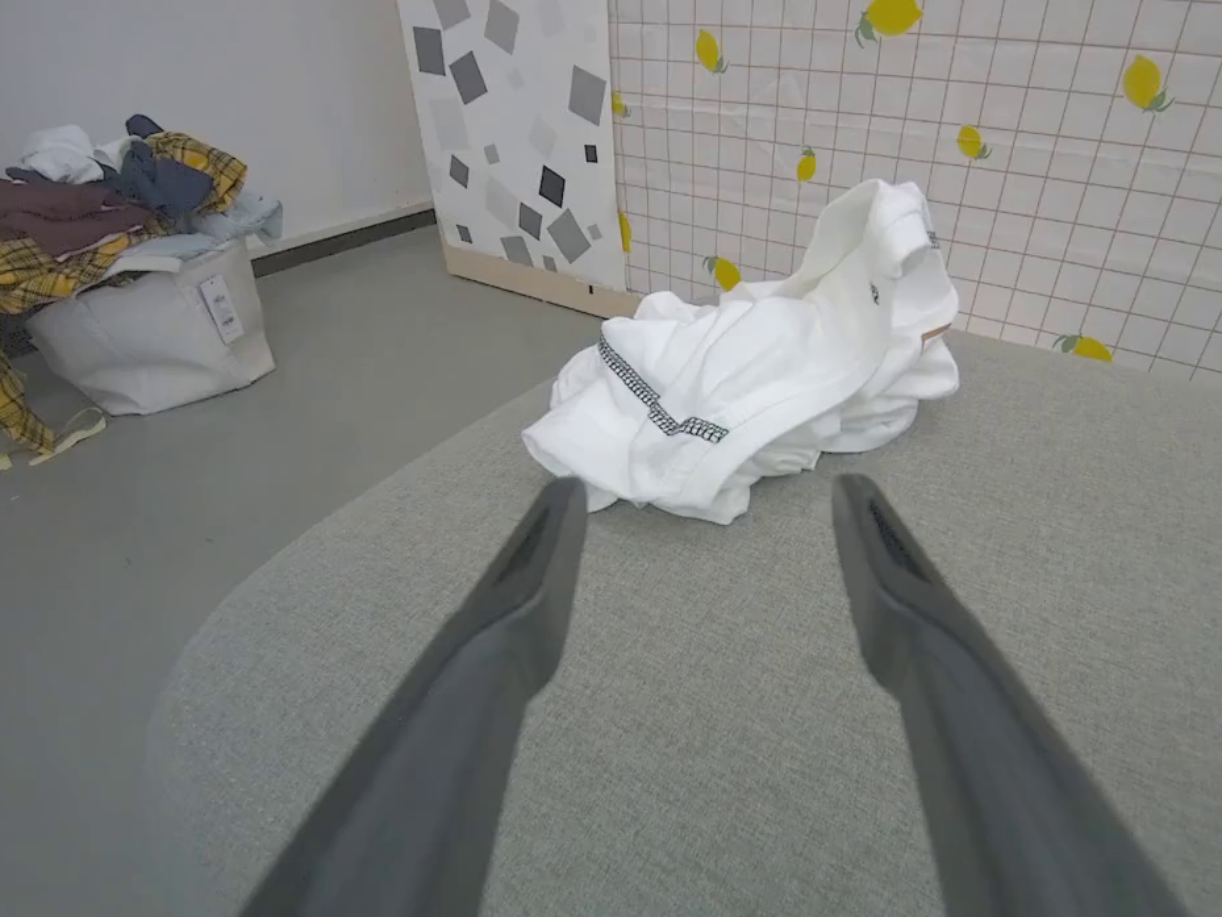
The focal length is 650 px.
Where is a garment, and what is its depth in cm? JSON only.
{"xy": [66, 215], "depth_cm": 91.1}
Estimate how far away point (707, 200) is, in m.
1.132
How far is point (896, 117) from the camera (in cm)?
90.7
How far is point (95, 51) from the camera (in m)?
1.240
